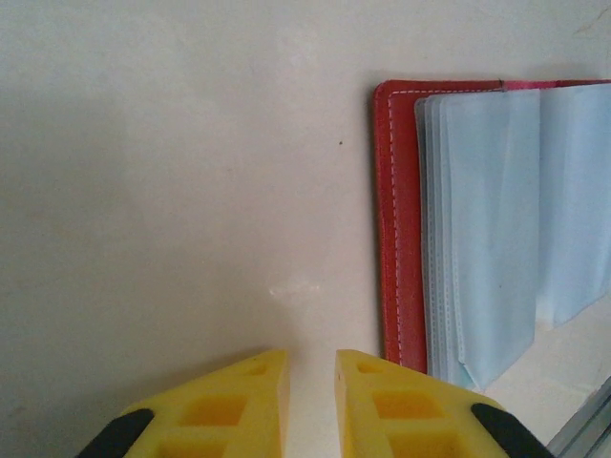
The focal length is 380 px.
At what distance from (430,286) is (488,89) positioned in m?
0.069

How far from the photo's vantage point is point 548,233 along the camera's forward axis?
0.144 meters

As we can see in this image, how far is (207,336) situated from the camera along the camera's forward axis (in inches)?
3.23

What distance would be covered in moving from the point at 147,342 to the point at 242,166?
41mm

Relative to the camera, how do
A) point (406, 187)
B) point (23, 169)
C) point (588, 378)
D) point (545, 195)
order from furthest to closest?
point (588, 378) → point (545, 195) → point (406, 187) → point (23, 169)

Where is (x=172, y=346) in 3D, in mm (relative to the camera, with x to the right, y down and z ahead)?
(-28, 25, 78)

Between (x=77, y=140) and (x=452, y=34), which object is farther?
(x=452, y=34)

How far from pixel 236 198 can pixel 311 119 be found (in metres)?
0.027

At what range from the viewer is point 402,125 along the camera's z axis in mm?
100

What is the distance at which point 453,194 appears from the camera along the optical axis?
105mm

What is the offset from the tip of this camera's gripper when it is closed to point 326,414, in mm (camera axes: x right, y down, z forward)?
(4, 19, 14)

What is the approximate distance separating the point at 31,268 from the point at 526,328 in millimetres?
157

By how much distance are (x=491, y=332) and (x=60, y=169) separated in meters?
0.131

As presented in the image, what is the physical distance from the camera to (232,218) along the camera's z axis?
81 millimetres

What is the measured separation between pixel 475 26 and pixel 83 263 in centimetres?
13.0

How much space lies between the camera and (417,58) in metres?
0.106

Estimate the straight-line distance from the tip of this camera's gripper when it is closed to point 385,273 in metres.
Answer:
0.033

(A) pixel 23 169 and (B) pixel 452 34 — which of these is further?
(B) pixel 452 34

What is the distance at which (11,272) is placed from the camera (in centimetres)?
6.0

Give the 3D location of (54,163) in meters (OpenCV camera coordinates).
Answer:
(-0.042, -0.011, 0.062)

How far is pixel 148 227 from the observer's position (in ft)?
0.235

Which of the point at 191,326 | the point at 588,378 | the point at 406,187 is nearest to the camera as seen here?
the point at 191,326

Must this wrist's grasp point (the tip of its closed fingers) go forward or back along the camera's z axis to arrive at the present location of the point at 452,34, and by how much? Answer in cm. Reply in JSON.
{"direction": "forward", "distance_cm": 2.0}

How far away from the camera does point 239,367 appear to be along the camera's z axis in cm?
8.0

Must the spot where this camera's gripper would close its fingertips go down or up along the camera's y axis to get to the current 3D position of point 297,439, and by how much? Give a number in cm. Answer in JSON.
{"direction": "down", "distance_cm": 2.3}

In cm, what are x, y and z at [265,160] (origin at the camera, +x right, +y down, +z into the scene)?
(-0.9, -1.5, 8.4)

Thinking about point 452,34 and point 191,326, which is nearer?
point 191,326
